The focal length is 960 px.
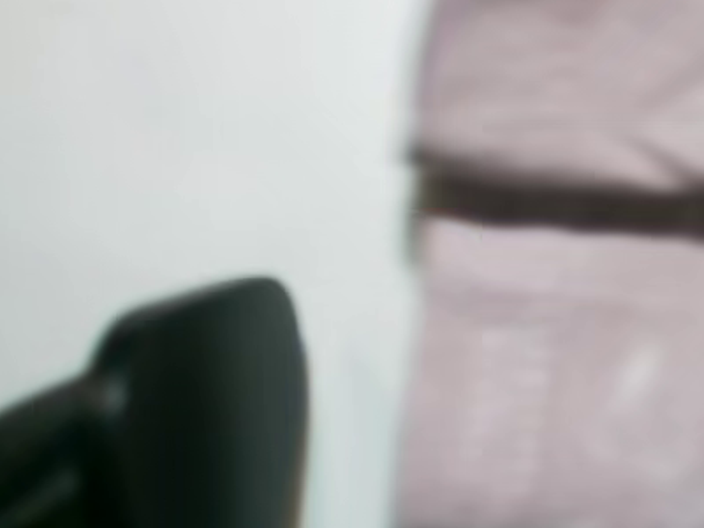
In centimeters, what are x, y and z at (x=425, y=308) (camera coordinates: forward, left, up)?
(11.8, -0.9, -0.5)

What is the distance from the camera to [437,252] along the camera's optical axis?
0.12m

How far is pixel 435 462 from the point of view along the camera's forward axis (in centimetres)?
11.1

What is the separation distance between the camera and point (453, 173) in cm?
11.3

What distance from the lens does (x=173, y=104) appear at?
138mm

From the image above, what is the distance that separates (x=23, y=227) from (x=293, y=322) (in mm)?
43

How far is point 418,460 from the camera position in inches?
4.41

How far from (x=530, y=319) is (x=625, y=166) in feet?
0.07

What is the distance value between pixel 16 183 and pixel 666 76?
0.279 ft

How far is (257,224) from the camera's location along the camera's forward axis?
132 millimetres

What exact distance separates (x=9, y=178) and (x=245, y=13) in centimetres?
3.7

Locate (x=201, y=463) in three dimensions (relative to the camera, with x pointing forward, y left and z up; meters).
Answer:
(0.087, 0.012, -0.017)

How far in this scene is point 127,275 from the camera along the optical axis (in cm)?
13.6

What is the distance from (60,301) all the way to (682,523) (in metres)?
0.08

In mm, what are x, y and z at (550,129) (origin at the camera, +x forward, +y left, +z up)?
(108, -22, 15)

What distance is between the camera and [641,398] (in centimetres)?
10.8

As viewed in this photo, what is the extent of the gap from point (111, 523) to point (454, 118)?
0.185 ft

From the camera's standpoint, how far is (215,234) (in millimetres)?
134
